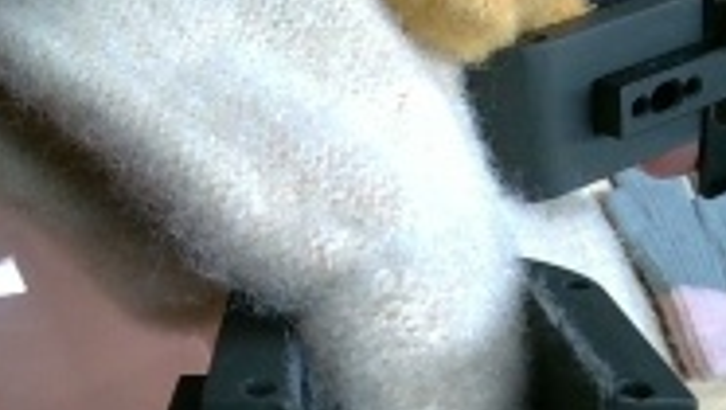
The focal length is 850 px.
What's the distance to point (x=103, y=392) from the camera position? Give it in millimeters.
It's 229 mm away.

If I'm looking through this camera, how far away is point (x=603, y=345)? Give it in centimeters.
It's 8.1 cm away.

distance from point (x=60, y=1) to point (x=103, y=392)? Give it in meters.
The distance is about 0.167 m.

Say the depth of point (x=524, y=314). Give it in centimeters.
9.5 cm from the camera.

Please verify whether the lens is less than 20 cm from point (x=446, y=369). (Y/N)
Y.

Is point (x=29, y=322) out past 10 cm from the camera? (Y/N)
Y.

